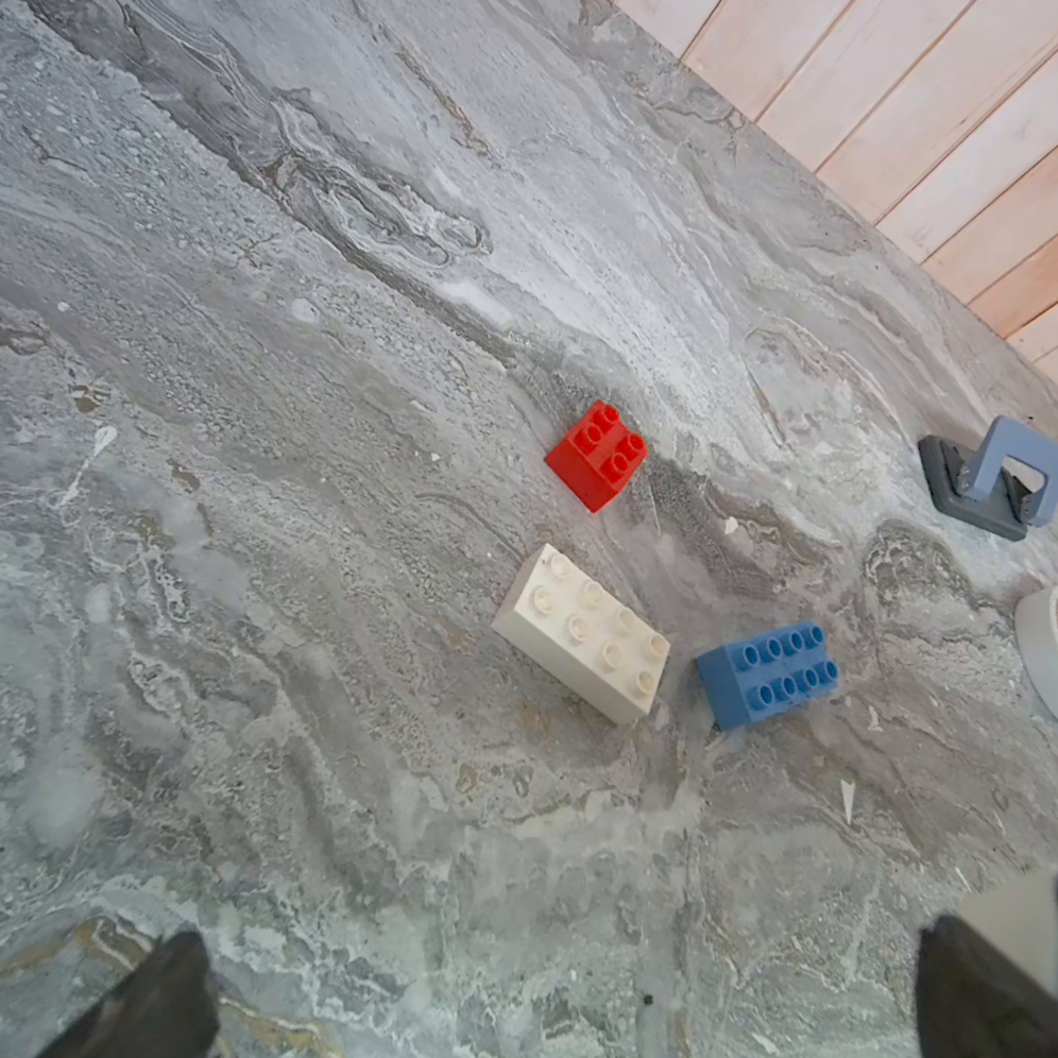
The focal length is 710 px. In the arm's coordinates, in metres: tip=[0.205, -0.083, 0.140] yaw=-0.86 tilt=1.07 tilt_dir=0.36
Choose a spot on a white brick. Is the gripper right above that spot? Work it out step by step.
White brick: at (586, 631)
Spot straight below the gripper: (310, 958)
Gap right in the image ~ 0.076 m
Gap up in the image ~ 0.098 m
Image right, in the arm's axes = (cos(yaw), sin(yaw)) = (cos(-0.86), sin(-0.86)) = (0.652, -0.758)
Image up, in the arm's axes = (-sin(yaw), cos(yaw)) = (0.758, 0.652)
Move = gap right * image right + gap up * image up = 0.076 * (0.652, -0.758) + 0.098 * (0.758, 0.652) = (0.124, 0.006) m
New position = tip + move = (0.205, -0.083) + (0.124, 0.006) = (0.329, -0.077) m
Distance to move = sqrt(0.124**2 + 0.006**2) = 0.124 m
Lined up (within 0.02 m)? 0.124 >= 0.02, so no
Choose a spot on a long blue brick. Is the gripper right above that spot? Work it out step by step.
Long blue brick: at (769, 673)
Spot straight below the gripper: (310, 958)
Gap right in the image ~ 0.171 m
Gap up in the image ~ 0.101 m
Image right, in the arm's axes = (cos(yaw), sin(yaw)) = (cos(-0.86), sin(-0.86)) = (0.652, -0.758)
Image up, in the arm's axes = (-sin(yaw), cos(yaw)) = (0.758, 0.652)
Move = gap right * image right + gap up * image up = 0.171 * (0.652, -0.758) + 0.101 * (0.758, 0.652) = (0.188, -0.064) m
New position = tip + move = (0.205, -0.083) + (0.188, -0.064) = (0.393, -0.147) m
Distance to move = sqrt(0.188**2 + (-0.064)**2) = 0.199 m
Lined up (within 0.02 m)? 0.199 >= 0.02, so no
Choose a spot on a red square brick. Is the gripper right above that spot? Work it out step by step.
Red square brick: at (597, 454)
Spot straight below the gripper: (310, 958)
Gap right in the image ~ 0.083 m
Gap up in the image ~ 0.175 m
Image right, in the arm's axes = (cos(yaw), sin(yaw)) = (cos(-0.86), sin(-0.86)) = (0.652, -0.758)
Image up, in the arm's axes = (-sin(yaw), cos(yaw)) = (0.758, 0.652)
Move = gap right * image right + gap up * image up = 0.083 * (0.652, -0.758) + 0.175 * (0.758, 0.652) = (0.187, 0.051) m
New position = tip + move = (0.205, -0.083) + (0.187, 0.051) = (0.392, -0.032) m
Distance to move = sqrt(0.187**2 + 0.051**2) = 0.194 m
Lined up (within 0.02 m)? 0.194 >= 0.02, so no
